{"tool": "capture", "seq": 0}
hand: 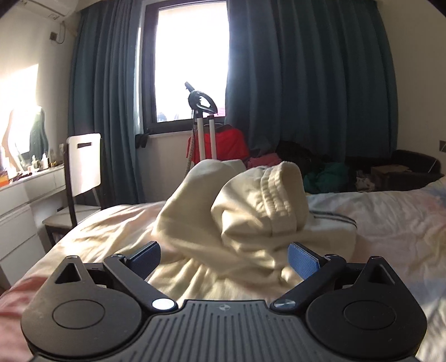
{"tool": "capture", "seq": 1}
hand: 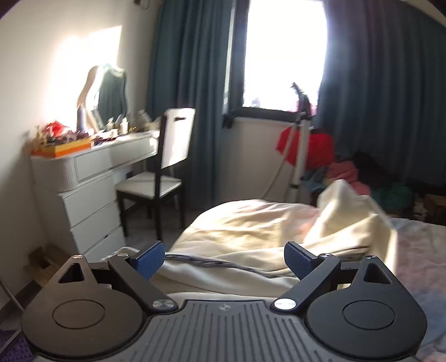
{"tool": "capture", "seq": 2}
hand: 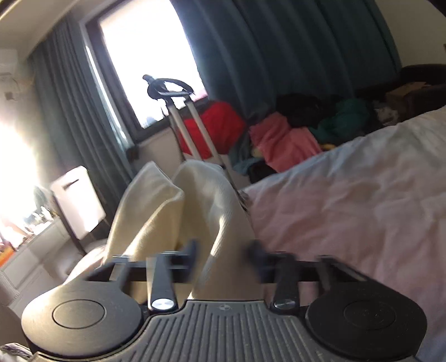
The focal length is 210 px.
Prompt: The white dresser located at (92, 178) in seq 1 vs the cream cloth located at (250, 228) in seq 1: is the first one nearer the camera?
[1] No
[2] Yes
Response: [1] No

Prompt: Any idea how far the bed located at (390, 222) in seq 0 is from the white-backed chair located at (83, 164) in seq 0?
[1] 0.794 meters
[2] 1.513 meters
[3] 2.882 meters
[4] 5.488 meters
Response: [2] 1.513 meters

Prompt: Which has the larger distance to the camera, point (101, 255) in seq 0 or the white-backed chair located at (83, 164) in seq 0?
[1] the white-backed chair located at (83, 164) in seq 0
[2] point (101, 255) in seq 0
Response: [1] the white-backed chair located at (83, 164) in seq 0

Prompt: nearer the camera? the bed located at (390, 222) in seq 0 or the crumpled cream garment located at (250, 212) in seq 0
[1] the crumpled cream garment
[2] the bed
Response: [1] the crumpled cream garment

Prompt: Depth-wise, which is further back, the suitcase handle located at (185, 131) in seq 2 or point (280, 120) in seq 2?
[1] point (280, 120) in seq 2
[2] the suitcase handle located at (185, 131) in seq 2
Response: [1] point (280, 120) in seq 2

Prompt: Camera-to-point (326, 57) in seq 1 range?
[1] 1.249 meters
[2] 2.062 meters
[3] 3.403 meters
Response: [1] 1.249 meters

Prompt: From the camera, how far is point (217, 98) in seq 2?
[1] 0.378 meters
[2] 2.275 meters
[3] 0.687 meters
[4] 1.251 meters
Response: [4] 1.251 meters

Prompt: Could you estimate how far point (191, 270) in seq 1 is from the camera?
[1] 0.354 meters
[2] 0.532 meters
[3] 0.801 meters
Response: [1] 0.354 meters

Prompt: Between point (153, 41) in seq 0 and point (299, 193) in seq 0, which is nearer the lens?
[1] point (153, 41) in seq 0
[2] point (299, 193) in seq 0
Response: [2] point (299, 193) in seq 0

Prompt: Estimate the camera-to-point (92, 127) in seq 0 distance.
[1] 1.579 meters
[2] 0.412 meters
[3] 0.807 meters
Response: [1] 1.579 meters

